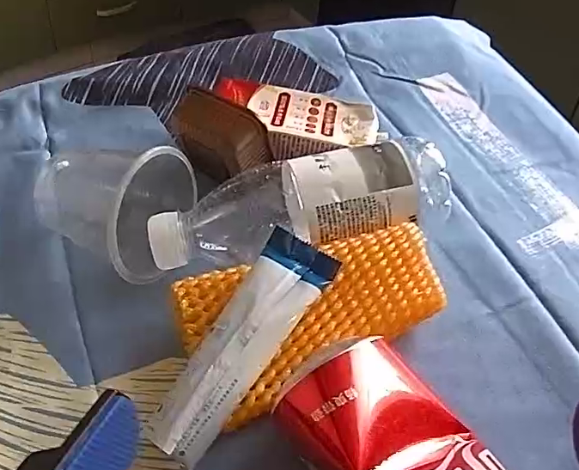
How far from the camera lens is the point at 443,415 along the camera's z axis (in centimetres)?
21.9

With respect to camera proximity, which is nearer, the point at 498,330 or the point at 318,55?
the point at 498,330

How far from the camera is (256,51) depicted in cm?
44.2

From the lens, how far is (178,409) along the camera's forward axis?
0.22 m

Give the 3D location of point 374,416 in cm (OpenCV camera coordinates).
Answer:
(3.3, 7.3, 20.3)

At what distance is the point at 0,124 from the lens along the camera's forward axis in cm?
37.6

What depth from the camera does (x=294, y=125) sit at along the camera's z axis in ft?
1.17

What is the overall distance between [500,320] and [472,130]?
7.42 inches

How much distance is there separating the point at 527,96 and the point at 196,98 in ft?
1.02

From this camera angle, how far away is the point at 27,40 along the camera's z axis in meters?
1.59

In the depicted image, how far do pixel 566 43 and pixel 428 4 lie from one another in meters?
0.44

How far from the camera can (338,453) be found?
195 mm

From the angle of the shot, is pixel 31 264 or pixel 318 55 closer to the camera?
pixel 31 264

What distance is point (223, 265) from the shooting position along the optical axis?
1.026ft

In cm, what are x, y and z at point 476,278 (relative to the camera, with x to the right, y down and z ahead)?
(11.8, 2.8, 32.0)

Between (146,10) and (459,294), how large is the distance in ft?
5.77

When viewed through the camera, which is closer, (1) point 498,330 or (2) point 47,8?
(1) point 498,330
